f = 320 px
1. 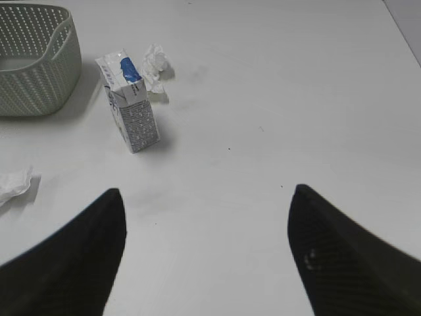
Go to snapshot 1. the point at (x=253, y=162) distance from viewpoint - 39.3 centimetres
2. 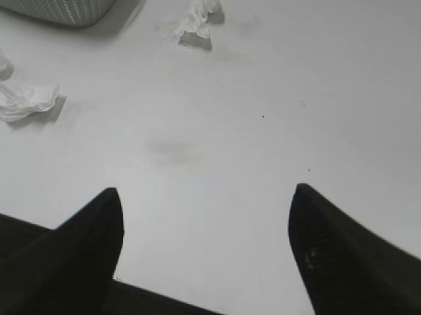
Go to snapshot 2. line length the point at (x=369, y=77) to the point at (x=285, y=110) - 12.6 centimetres
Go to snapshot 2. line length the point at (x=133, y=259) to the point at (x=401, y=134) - 32.4 centimetres
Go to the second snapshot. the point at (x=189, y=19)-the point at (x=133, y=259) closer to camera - the point at (x=133, y=259)
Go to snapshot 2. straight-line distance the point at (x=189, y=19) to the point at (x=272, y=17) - 12.1 centimetres
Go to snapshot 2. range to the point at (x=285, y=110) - 38.7 centimetres
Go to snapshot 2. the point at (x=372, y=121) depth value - 38.5 centimetres
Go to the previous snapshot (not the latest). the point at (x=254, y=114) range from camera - 44.1 centimetres
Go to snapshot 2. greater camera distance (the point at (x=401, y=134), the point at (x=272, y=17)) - the point at (x=272, y=17)
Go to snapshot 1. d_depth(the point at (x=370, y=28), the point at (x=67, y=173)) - 14.8 centimetres
